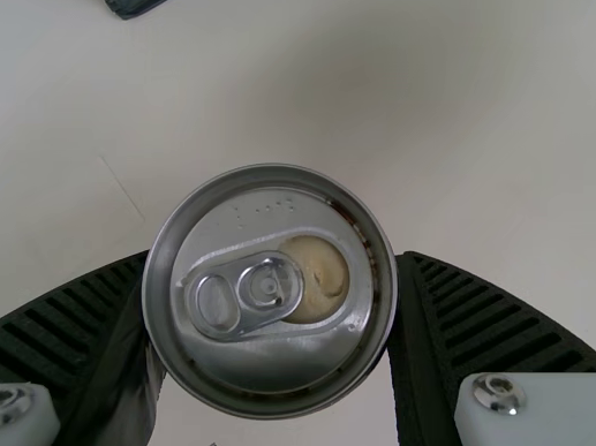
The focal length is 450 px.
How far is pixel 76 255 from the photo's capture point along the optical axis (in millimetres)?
261

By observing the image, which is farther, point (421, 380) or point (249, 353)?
point (249, 353)

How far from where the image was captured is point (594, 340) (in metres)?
0.239

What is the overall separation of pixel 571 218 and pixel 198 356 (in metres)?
0.241

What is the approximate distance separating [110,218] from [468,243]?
0.208 m

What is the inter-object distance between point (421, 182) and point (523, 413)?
0.211 meters

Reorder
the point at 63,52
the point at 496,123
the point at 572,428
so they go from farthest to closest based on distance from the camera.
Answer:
the point at 63,52
the point at 496,123
the point at 572,428

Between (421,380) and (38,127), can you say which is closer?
(421,380)

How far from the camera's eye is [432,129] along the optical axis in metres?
0.272

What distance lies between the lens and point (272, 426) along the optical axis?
0.235m

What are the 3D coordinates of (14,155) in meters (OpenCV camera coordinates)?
(-0.173, -0.042, 0.278)

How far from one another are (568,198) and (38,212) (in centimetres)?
31.3

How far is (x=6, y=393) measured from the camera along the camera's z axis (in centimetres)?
6.9

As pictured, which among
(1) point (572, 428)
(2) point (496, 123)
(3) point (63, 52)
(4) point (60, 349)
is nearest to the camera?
(1) point (572, 428)

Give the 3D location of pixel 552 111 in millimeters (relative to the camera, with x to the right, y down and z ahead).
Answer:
(158, -69, 272)

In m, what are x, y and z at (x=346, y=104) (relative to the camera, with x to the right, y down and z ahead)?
(0.030, -0.074, 0.278)

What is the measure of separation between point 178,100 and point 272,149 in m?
0.068

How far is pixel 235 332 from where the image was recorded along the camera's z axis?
0.096m

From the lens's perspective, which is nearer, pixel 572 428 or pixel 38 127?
pixel 572 428

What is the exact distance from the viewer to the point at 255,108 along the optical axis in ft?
0.917

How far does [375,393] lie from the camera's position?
0.236 metres

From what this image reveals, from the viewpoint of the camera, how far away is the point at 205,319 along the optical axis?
9.8 cm

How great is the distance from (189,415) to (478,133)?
232 mm
